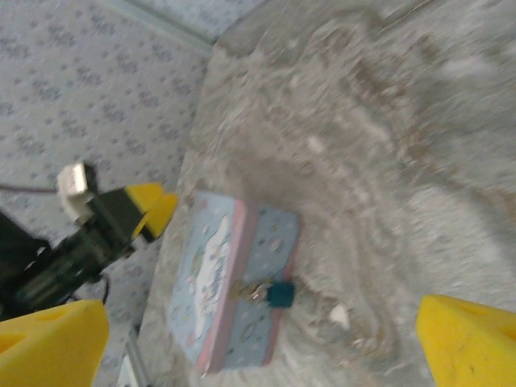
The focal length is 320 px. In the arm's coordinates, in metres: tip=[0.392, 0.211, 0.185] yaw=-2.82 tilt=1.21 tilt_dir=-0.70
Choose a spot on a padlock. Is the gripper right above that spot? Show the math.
Padlock: at (280, 294)
Where the gripper would land: (499, 330)
Gap right in the image ≈ -0.173 m
Gap up in the image ≈ 0.045 m
Image right, in the arm's axes = (cos(yaw), sin(yaw)) = (cos(-2.82), sin(-2.82)) = (-0.949, -0.316)
Image up, in the arm's axes = (-sin(yaw), cos(yaw)) = (0.316, -0.949)
Move = gap right * image right + gap up * image up = -0.173 * (-0.949, -0.316) + 0.045 * (0.316, -0.949) = (0.178, 0.012) m
Target = tip + move = (0.392, 0.211) + (0.178, 0.012) = (0.570, 0.223) m
Distance to move = sqrt(0.178^2 + 0.012^2) = 0.178 m
Lined up (within 0.02 m)? 0.178 >= 0.02, so no
